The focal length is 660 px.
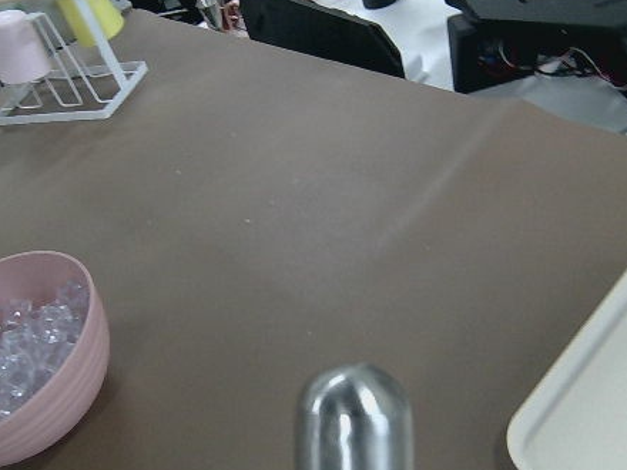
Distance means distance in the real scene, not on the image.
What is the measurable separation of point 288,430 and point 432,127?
376 millimetres

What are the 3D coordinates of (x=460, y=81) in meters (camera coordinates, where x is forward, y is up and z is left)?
(0.896, 0.206, -0.198)

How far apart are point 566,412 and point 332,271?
0.779ft

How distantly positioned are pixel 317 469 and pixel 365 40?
2.650 ft

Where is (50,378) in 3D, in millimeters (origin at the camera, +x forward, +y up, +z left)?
(509, -112, 206)

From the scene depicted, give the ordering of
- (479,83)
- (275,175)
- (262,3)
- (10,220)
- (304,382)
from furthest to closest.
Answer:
(262,3) > (479,83) > (10,220) > (275,175) > (304,382)

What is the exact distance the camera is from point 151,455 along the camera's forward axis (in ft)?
1.709

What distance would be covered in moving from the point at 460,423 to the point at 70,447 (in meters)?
0.324

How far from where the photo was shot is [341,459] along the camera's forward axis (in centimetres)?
10.4

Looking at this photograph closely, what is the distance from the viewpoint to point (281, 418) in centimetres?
51.3

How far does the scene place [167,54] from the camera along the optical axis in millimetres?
1047

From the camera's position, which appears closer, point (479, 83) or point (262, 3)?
point (479, 83)

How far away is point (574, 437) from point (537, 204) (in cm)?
22.9

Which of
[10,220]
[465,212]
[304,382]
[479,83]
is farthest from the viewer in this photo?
[479,83]

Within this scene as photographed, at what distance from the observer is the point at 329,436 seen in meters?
0.106

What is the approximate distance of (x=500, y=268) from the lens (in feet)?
1.835

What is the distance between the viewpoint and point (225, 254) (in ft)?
2.196

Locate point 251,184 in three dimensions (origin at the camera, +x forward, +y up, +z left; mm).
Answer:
(742, 57, 70)

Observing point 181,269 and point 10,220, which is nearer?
point 181,269

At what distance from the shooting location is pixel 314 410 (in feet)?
0.358

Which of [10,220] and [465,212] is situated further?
[10,220]

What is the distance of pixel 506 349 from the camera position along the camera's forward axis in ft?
1.649

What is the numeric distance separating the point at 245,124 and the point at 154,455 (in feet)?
1.467
